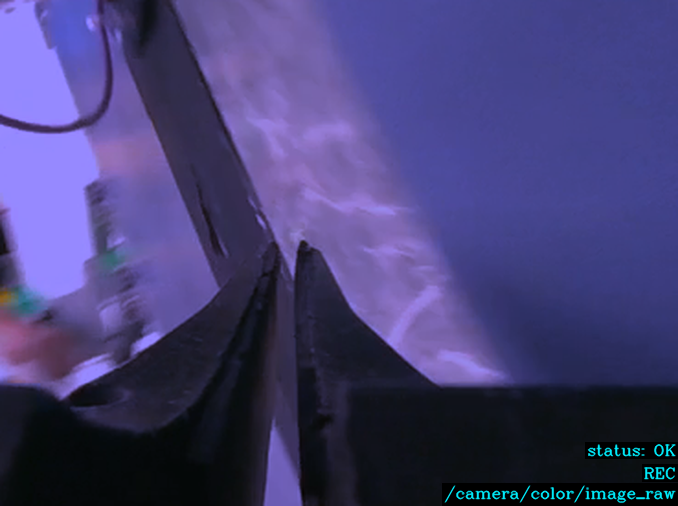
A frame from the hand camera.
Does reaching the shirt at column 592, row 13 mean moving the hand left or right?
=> Looks like right.
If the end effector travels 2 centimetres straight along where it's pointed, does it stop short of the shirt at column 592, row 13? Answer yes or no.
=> yes
